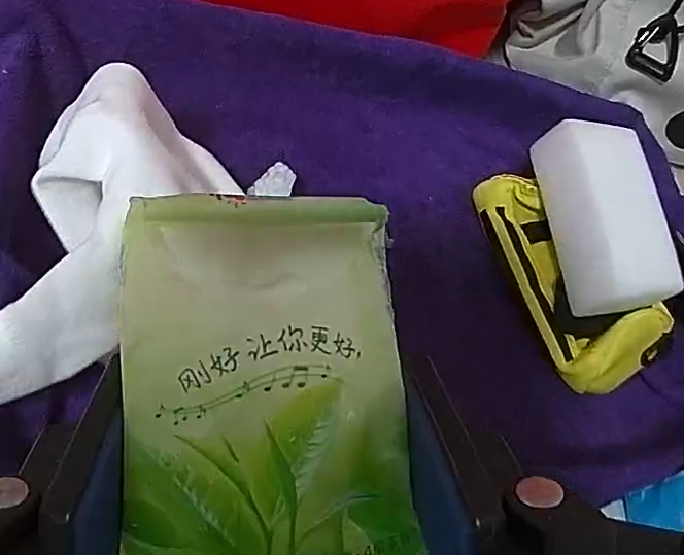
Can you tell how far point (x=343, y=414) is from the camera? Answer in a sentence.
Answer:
Point (x=343, y=414) lies at roughly 0.104 meters from the camera.
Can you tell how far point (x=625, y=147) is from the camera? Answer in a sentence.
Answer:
Point (x=625, y=147) lies at roughly 0.263 meters from the camera.
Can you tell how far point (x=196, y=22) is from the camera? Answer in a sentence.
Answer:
Point (x=196, y=22) lies at roughly 0.245 meters from the camera.
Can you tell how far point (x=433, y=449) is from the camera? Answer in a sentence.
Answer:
Point (x=433, y=449) lies at roughly 0.093 meters from the camera.
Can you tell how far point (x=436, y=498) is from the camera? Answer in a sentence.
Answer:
Point (x=436, y=498) lies at roughly 0.089 meters from the camera.
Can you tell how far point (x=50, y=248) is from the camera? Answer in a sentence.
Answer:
Point (x=50, y=248) lies at roughly 0.193 meters from the camera.
